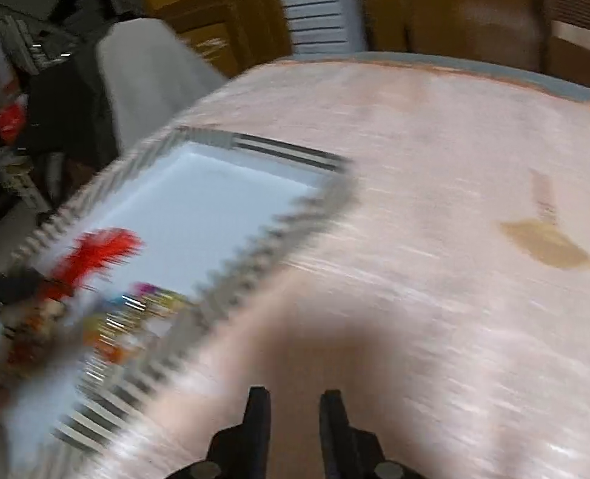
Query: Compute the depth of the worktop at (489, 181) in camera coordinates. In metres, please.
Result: 0.272 m.
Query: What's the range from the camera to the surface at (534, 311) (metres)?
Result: 0.181 m.
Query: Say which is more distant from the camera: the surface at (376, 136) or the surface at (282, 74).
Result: The surface at (282, 74).
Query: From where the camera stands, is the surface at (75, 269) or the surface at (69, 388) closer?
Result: The surface at (69, 388).
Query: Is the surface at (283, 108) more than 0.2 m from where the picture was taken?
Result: Yes.
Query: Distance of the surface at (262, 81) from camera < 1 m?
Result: Yes.
